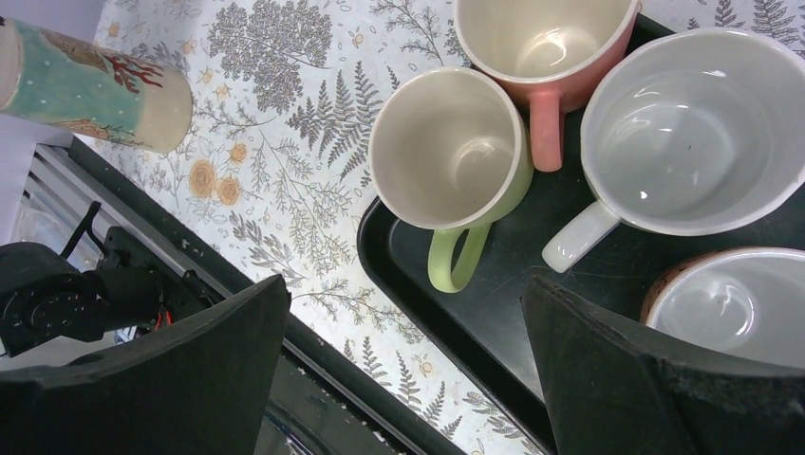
**If this shot were printed on clear film and looked at from the back, would the white mug seen at (725,303) appear on the right or left of the teal patterned cup?**
left

**In a per-half count of items, which half's total, right or left, does the pink mug seen at (546,45) add to?**
right

**Sliding a ruler held flat across the picture from its top edge downward, which of the teal patterned cup or the white mug seen at (725,303) does the ruler reach first?**
the teal patterned cup

**If the gripper must move away from the pink mug seen at (546,45), should it shift right or left in this view?**
left

**Suppose the white mug seen at (725,303) stays put and the teal patterned cup is blown toward it. Would the teal patterned cup drift to the right in the photo?**
yes

**If this image loads line by line from the top down, which of the pink mug seen at (546,45) or the white mug seen at (725,303) appears on screen first?**
the pink mug

